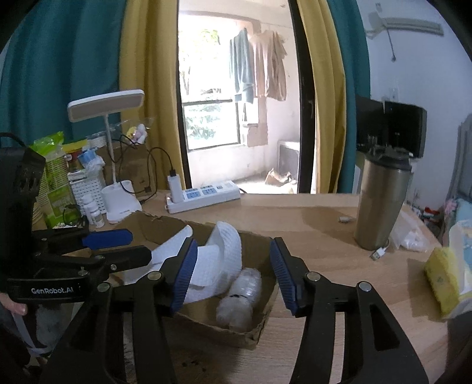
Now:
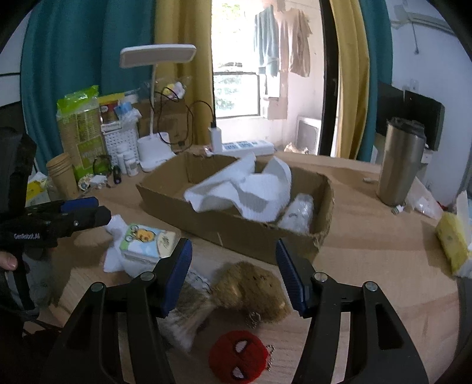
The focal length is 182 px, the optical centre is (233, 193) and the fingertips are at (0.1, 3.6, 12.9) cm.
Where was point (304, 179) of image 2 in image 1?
[255, 246]
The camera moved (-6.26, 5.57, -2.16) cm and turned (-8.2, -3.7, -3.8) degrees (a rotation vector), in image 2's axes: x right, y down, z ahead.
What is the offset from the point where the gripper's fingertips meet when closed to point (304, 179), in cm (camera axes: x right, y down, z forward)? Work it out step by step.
Same point in image 1: (255, 246)
Lens distortion: small
With the camera's turn undone = (255, 246) rotated by (8.2, 3.7, 3.8) degrees = (264, 221)
Disparity in y = 221 - 179 = 42 px
Pixels from centre = 221 - 193 = 28 px
Depth = (focal length × move down - pixels from centre × move ahead) / disparity = (182 × 5.57 - 28 × (-2.16)) / 42 = (1013.74 - (-60.48)) / 42 = 1074.22 / 42 = 25.6 cm
Right of the camera ≈ 10.5 cm
Down from the camera ≈ -2.0 cm
From the fingertips = (right, down, depth) - fingertips = (10.5, -2.0, 25.6) - (0.1, 3.6, 12.9) = (10.4, -5.6, 12.7) cm
Would the fingertips close on that exact spot? no
